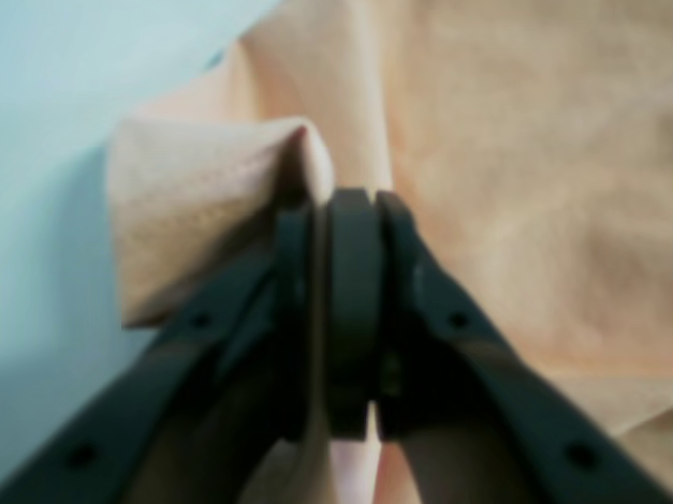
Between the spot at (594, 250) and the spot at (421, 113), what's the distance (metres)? roughly 0.053 metres
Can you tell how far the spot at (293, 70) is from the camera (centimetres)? Estimated at 14.1 centimetres.
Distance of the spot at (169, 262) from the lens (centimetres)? Somewhere near 12.4 centimetres.
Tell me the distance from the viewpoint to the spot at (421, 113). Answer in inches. About 5.7 inches.
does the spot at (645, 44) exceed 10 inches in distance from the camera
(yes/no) no
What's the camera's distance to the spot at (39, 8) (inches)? It's 6.5 inches away.
